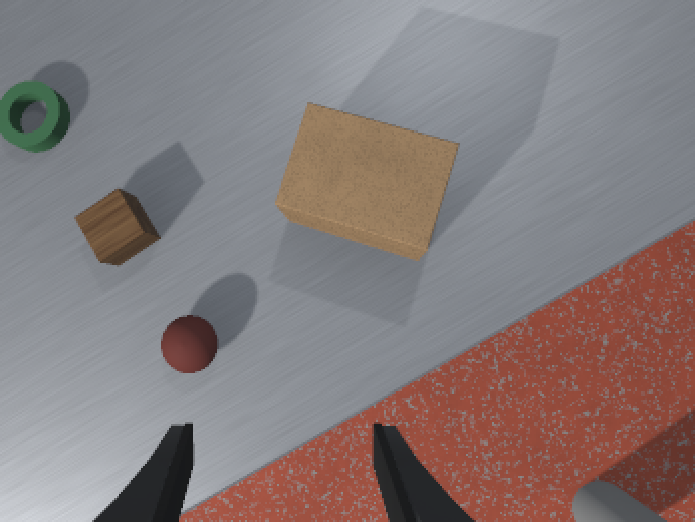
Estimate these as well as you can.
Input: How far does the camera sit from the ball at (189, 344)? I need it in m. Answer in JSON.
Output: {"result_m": 0.441}
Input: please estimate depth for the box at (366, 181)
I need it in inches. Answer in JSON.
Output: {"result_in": 15.9}
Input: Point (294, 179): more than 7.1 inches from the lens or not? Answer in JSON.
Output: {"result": true}
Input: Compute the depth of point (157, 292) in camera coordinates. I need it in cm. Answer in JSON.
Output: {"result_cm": 48.4}
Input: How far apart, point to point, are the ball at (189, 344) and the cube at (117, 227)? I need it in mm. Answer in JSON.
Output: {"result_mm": 96}
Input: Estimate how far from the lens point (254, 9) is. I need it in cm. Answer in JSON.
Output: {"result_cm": 49.9}
